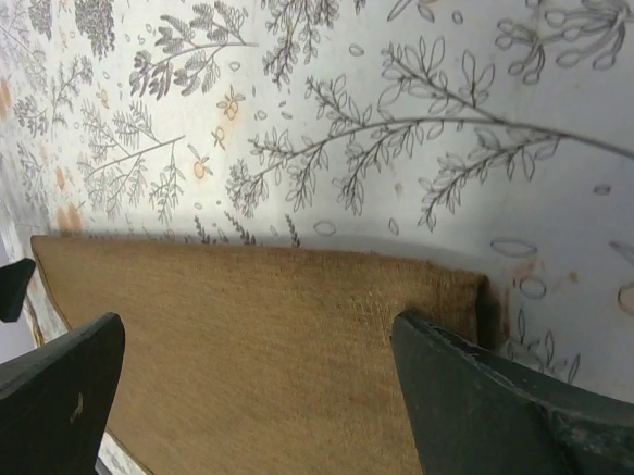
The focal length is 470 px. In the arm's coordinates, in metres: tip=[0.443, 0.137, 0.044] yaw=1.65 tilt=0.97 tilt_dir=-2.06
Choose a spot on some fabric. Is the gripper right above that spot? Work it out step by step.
Fabric: pixel (260, 420)
Going straight down, the gripper lands at: (338, 285)
Error right in the image ≈ -0.050 m
Error up in the image ≈ -0.099 m
Image right, in the arm's axes = (cos(yaw), sin(yaw)) = (cos(1.65), sin(1.65)) = (-0.079, 0.997)
Image up, in the arm's axes = (-sin(yaw), cos(yaw)) = (-0.997, -0.079)
Move = error right × image right + error up × image up = -0.050 × (-0.079, 0.997) + (-0.099) × (-0.997, -0.079) = (0.103, -0.042) m
New position = tip + move = (0.443, 0.137) + (0.103, -0.042) = (0.546, 0.095) m
Distance to move = √(0.103² + (-0.042)²) = 0.111 m
Lined up (within 0.02 m)? 0.111 ≥ 0.02, so no
